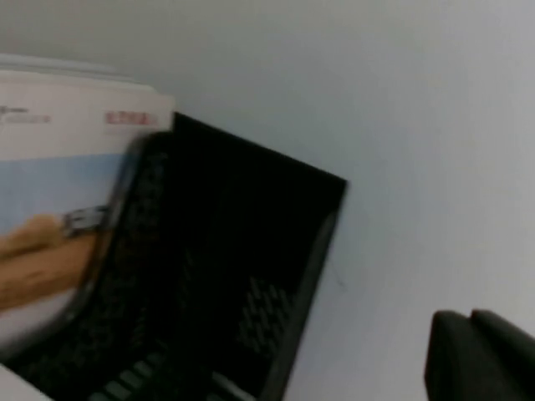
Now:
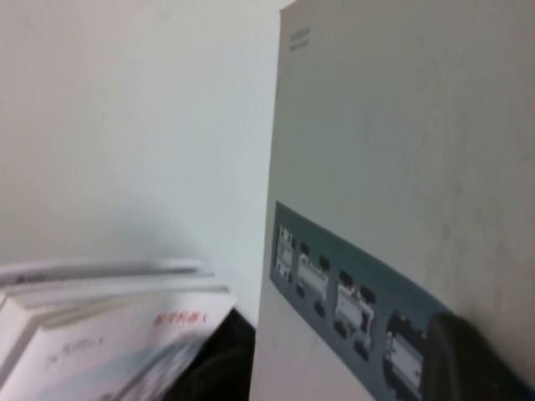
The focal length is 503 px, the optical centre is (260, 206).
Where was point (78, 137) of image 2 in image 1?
out of view
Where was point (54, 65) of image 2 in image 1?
out of view
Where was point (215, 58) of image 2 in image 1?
out of view
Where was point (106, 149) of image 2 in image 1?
out of view
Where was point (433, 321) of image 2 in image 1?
on the gripper
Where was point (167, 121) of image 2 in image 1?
out of view
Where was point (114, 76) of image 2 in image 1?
out of view
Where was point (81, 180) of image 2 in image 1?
out of view
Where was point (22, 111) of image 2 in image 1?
out of view
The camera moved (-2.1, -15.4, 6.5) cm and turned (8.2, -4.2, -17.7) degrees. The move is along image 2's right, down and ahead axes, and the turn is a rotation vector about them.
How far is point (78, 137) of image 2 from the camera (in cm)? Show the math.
In image 1: out of view, so can't triangulate
Depth ≈ 38.4 cm
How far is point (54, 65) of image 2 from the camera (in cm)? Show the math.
In image 1: out of view, so can't triangulate
Depth ≈ 36.4 cm
